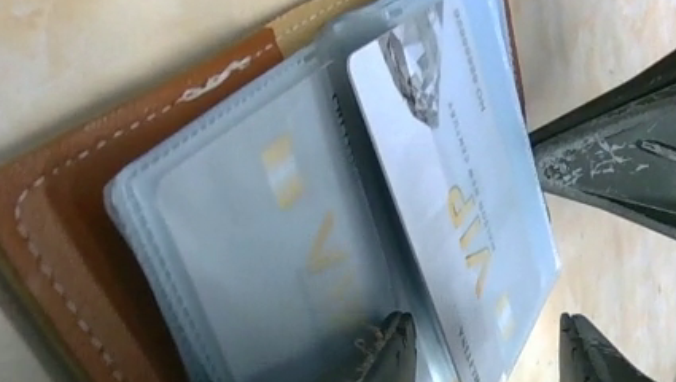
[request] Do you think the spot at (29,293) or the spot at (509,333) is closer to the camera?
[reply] The spot at (29,293).
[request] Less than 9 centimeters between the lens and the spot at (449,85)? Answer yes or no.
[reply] No.
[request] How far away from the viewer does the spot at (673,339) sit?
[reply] 43.3 centimeters.
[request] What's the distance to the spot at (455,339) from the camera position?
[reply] 15.5 centimeters.
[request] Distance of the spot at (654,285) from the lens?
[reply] 38.7 centimeters.
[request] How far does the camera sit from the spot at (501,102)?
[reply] 17.8 centimeters.
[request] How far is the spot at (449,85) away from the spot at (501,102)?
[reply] 2.8 centimeters.
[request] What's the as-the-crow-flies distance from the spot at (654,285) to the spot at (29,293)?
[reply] 37.5 centimeters.
